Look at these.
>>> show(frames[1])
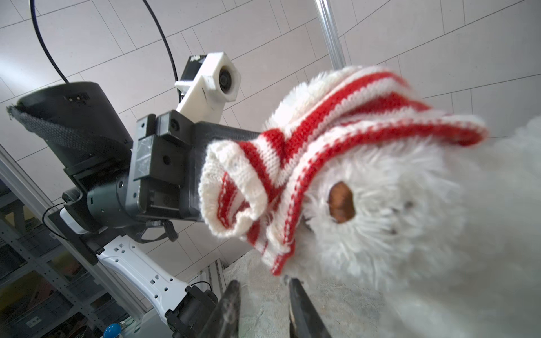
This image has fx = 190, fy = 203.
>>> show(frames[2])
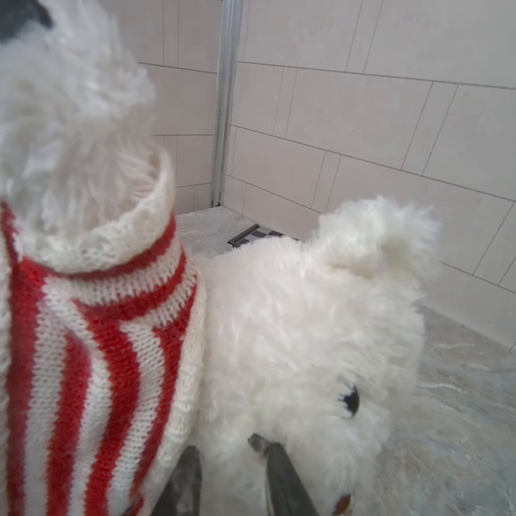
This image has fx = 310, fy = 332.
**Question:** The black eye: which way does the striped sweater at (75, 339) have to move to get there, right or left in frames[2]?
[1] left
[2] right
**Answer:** 2

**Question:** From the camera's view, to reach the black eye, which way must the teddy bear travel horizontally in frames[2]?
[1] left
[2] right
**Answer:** 2

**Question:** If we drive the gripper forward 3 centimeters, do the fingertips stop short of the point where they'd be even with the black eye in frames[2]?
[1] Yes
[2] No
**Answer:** 2

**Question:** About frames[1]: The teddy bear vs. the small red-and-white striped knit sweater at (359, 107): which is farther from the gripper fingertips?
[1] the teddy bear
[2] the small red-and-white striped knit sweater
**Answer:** 2

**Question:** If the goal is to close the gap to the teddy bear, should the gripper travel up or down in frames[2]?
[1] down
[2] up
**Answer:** 2

